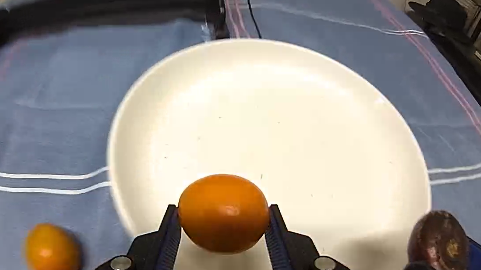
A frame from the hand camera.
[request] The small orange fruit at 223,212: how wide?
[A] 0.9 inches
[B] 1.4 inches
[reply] B
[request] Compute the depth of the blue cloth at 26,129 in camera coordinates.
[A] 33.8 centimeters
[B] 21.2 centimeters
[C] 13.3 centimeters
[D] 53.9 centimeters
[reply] B
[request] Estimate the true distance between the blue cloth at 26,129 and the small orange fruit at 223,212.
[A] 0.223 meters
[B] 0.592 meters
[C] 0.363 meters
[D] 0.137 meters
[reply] A
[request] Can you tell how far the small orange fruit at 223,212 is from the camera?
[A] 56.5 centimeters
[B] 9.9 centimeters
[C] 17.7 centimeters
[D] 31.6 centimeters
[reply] B
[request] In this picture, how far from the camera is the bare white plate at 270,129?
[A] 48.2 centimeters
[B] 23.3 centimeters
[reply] B
